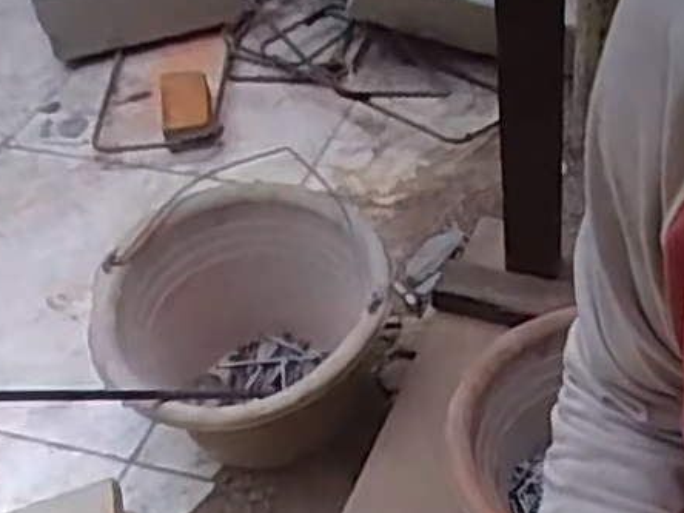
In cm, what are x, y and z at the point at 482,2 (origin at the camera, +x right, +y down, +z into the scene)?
(18.3, -32.6, 132.2)

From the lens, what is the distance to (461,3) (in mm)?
1304

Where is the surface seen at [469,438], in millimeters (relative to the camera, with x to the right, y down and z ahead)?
(93, 134, 732)

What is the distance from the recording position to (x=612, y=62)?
30.8 cm

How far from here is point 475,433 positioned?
2.448 ft

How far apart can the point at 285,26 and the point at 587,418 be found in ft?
3.52

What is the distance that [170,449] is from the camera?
94.0cm

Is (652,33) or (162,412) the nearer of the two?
(652,33)

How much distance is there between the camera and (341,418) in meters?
0.94

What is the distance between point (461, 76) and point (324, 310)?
18.12 inches

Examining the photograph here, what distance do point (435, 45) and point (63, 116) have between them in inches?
19.08

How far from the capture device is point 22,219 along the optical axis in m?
1.25

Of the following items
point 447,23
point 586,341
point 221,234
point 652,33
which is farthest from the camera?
point 447,23

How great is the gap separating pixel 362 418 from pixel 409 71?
52.3cm

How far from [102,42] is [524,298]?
76.9 cm

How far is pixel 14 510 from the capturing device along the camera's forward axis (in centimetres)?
89.1

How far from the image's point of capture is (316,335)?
1010mm

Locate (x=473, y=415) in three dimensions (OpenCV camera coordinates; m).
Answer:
(0.099, 0.119, 0.750)

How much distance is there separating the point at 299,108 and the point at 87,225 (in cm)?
31.6

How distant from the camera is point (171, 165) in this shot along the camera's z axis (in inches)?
50.84

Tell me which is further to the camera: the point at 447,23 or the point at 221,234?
the point at 447,23

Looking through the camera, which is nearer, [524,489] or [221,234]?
[524,489]

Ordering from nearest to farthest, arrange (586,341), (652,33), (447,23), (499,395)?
(652,33), (586,341), (499,395), (447,23)
